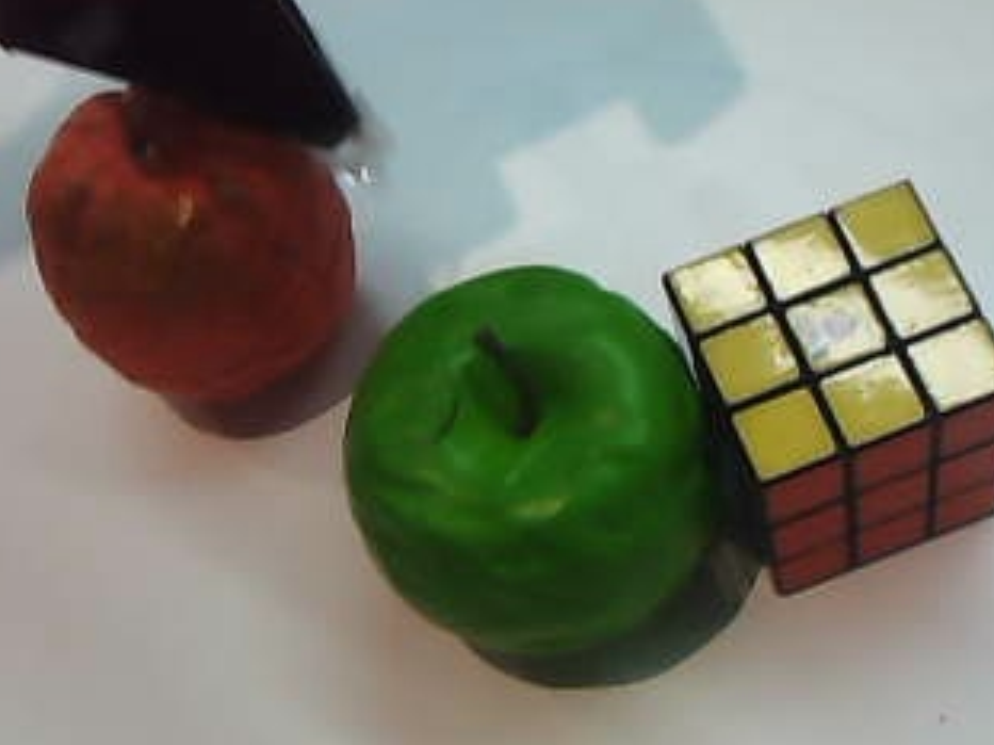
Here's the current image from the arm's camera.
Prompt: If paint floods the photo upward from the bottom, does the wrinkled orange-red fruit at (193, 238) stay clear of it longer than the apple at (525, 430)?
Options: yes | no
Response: yes

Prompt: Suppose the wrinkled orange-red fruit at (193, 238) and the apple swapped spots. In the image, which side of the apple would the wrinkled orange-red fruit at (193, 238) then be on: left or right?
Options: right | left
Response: right

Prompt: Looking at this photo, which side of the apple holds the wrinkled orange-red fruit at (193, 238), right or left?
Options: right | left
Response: left

